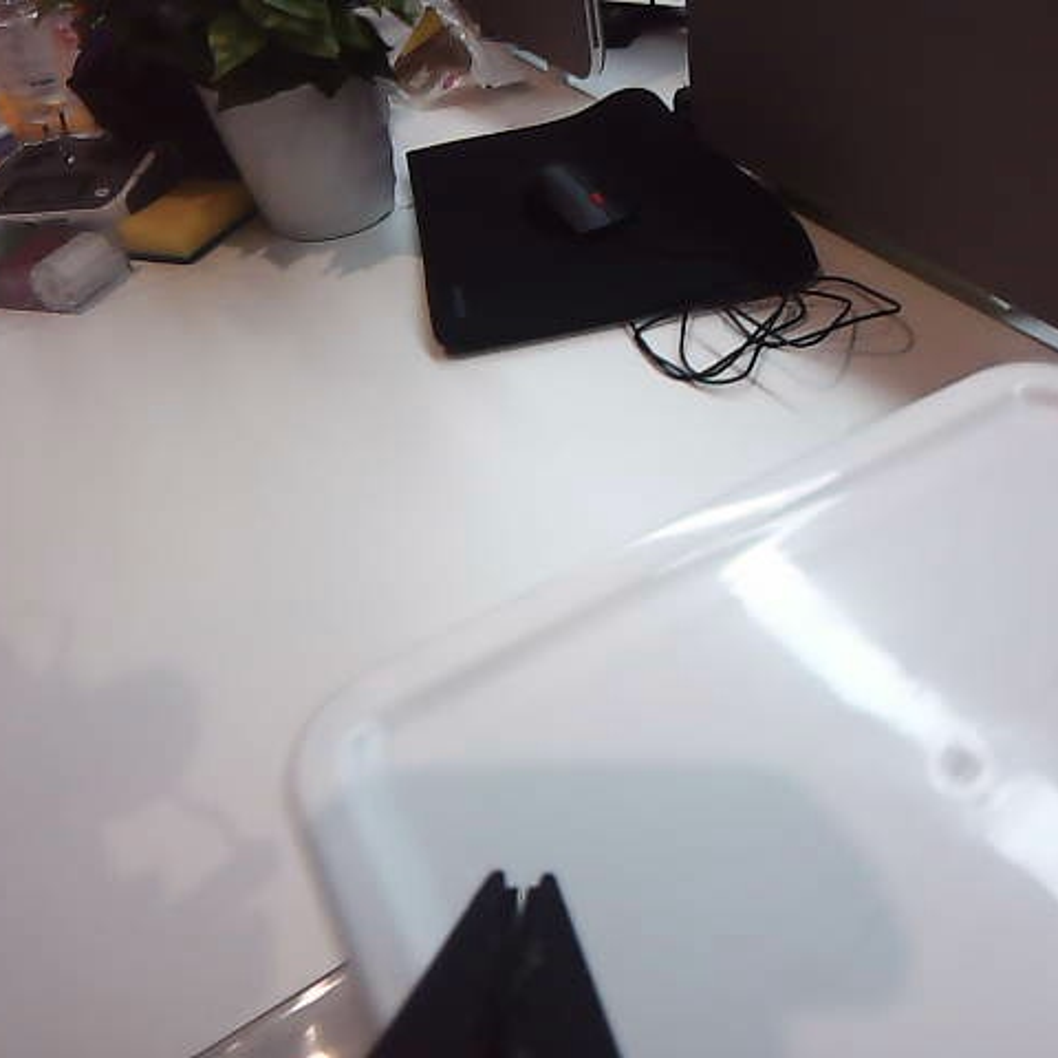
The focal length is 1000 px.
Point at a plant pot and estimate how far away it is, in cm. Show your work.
Pixel: (309, 153)
Edge pixels: (238, 167), (390, 154)
Size in pixels = sqrt((390 - 238)^2 + (167 - 154)^2) = 153 px
True size ≈ 12.4 cm
Distance from the camera = focal length * true size / size in pixels = 1000 * 12.4 / 153 = 81.0 cm
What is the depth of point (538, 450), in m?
0.615
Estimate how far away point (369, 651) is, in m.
0.506
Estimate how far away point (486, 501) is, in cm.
58.4
